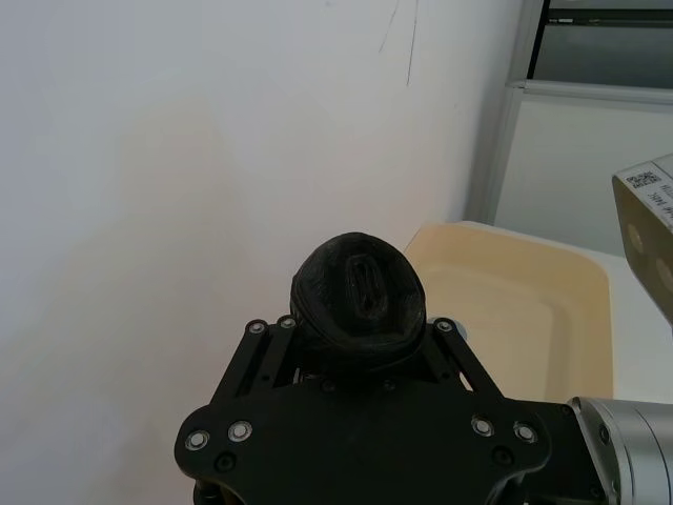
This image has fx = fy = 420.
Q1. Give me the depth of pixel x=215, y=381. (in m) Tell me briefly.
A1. Roughly 0.257 m.

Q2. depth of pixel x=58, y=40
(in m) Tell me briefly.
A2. 0.138 m or so.

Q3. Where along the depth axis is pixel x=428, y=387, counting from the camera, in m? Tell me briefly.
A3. 0.125 m or so.

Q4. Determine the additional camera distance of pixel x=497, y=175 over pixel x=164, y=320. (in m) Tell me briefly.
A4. About 0.782 m.

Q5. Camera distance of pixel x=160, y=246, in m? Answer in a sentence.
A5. I'd estimate 0.196 m.

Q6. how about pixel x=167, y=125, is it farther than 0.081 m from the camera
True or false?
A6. True.

